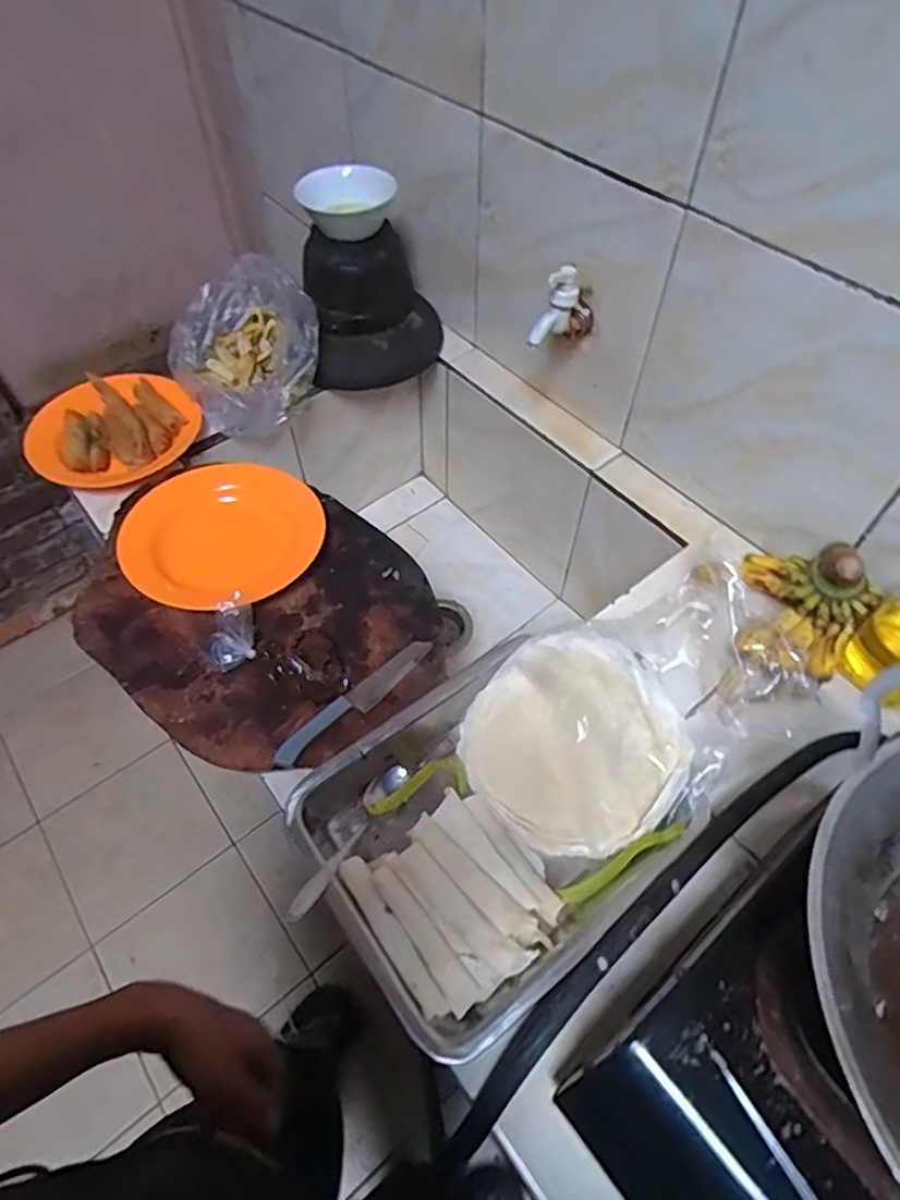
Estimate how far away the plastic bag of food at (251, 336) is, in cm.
87.7
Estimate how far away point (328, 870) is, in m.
0.528
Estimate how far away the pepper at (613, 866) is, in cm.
53.9
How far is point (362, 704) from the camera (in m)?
0.608
